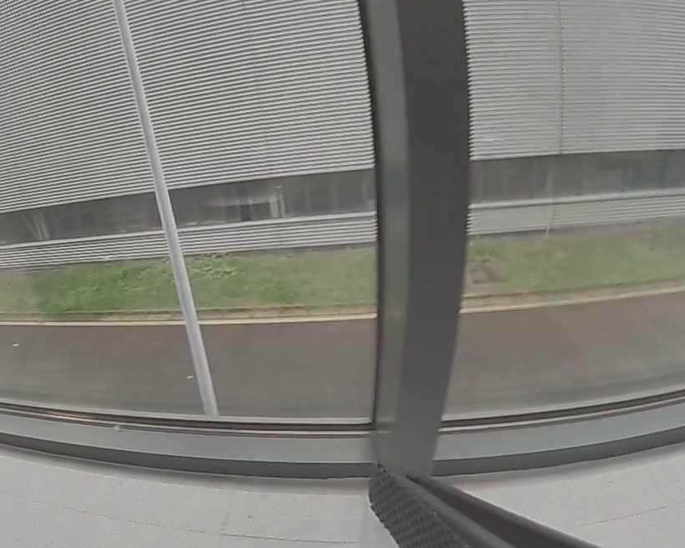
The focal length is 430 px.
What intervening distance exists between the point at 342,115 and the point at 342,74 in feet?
0.18

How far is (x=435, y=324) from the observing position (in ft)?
1.73

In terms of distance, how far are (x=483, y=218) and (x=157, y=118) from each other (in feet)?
1.60

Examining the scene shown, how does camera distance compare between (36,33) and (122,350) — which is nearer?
(36,33)

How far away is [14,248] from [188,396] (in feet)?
1.43

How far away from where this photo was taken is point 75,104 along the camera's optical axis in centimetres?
51.6

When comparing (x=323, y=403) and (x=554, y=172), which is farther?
(x=323, y=403)

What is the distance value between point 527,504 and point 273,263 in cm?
60.1

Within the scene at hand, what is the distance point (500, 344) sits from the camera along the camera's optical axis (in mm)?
772

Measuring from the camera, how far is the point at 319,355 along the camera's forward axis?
75.1cm

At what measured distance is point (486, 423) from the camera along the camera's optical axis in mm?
832

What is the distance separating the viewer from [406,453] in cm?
63.0

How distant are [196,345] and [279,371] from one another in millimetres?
153

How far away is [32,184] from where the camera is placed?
22.16 inches

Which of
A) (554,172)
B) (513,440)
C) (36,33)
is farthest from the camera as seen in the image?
(513,440)

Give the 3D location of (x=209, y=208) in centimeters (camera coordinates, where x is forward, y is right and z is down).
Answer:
(61.6, -19.0, -9.6)

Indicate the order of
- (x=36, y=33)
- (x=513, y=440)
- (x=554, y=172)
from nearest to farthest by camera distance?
(x=36, y=33)
(x=554, y=172)
(x=513, y=440)

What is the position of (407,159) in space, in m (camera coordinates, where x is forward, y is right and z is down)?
(0.439, 0.067, -0.110)

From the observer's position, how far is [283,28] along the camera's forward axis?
0.51 meters

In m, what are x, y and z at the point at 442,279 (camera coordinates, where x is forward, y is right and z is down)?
(0.498, 0.109, 0.006)

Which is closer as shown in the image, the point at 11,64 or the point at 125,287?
the point at 11,64

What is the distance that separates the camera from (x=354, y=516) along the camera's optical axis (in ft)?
2.34

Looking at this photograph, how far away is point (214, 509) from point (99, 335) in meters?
0.38
